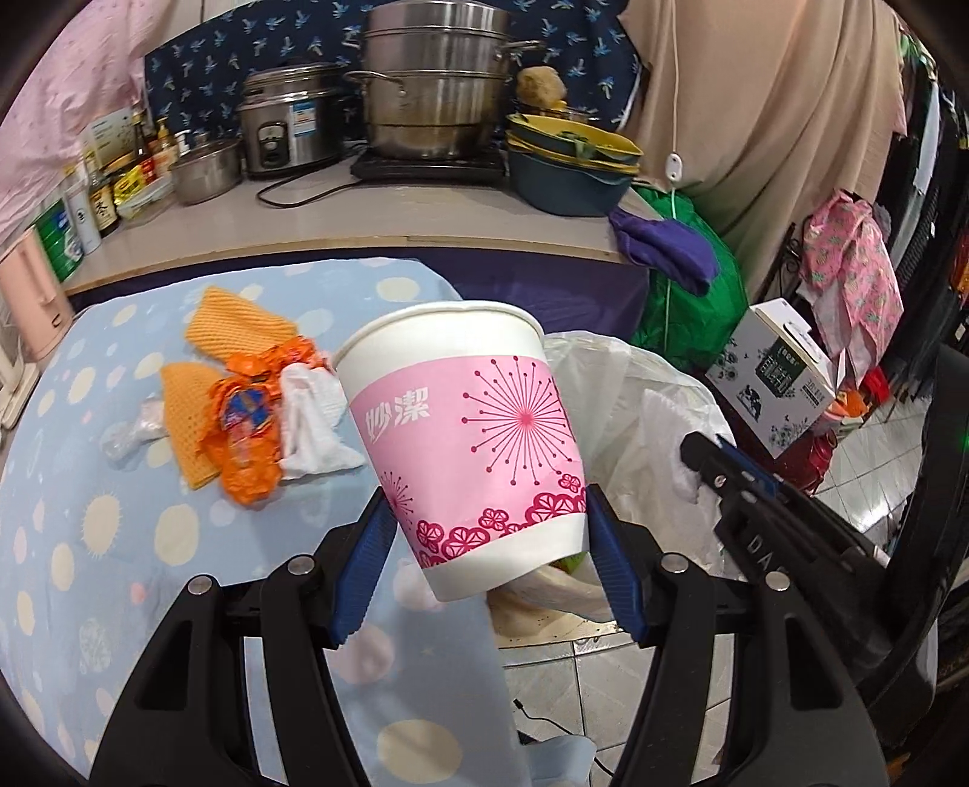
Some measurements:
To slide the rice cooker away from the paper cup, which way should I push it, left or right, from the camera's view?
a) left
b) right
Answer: a) left
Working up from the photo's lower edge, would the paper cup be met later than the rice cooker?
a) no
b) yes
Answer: a) no
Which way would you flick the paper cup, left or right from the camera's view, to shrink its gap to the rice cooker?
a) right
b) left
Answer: b) left
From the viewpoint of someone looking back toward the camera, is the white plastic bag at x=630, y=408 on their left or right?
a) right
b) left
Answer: b) left
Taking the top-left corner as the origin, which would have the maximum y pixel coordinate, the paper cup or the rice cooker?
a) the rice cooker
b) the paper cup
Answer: b) the paper cup
